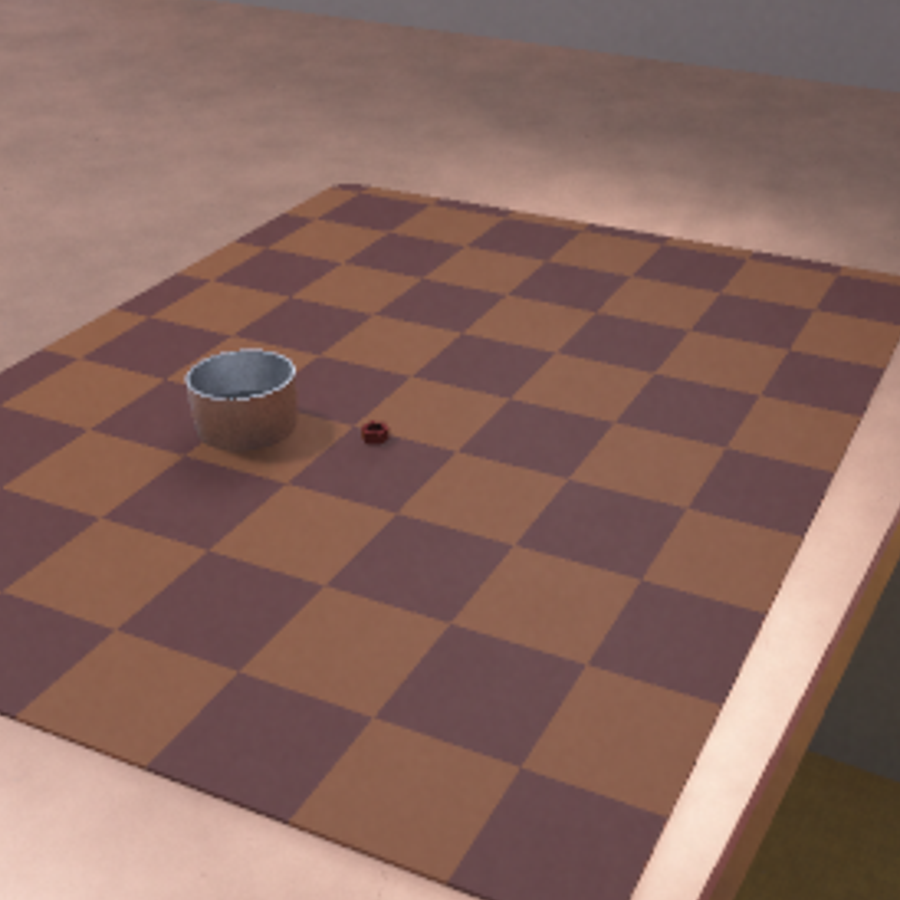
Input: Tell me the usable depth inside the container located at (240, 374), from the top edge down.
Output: around 1.7cm
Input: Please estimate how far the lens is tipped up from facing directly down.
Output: around 59 deg
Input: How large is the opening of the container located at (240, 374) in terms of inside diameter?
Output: around 3.9cm
